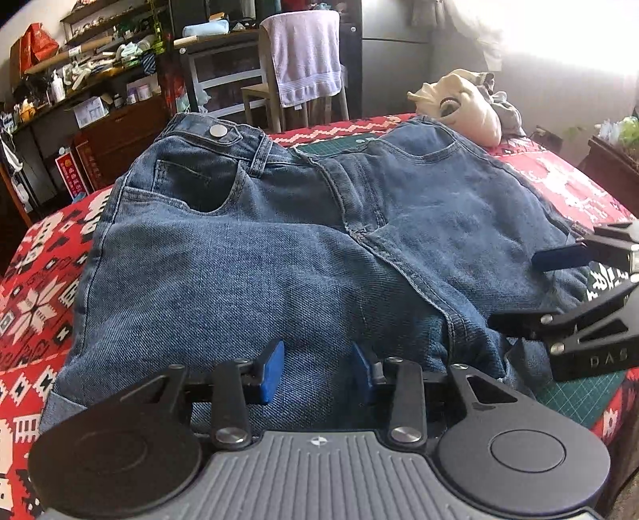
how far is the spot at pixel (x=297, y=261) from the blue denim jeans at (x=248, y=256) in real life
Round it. 3 centimetres
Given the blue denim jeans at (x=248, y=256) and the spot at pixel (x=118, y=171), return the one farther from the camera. the spot at pixel (x=118, y=171)
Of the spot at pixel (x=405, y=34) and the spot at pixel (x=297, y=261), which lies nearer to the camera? the spot at pixel (x=297, y=261)
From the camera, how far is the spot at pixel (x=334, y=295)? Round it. 17 centimetres
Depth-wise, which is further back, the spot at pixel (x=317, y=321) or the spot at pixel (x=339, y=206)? the spot at pixel (x=339, y=206)
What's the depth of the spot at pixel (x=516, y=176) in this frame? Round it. 27 centimetres
